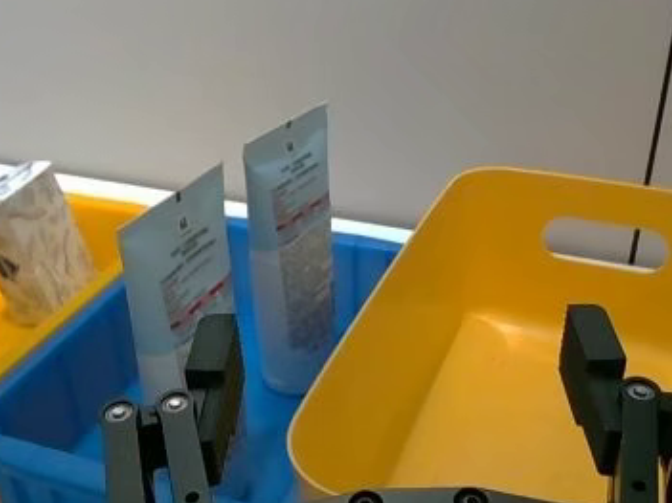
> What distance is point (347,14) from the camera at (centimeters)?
60.9 cm
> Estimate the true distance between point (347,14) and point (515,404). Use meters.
0.337 m
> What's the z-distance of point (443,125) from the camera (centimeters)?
62.8 cm
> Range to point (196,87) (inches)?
27.2 in
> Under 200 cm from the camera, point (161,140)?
Yep
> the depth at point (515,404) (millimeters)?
473 mm
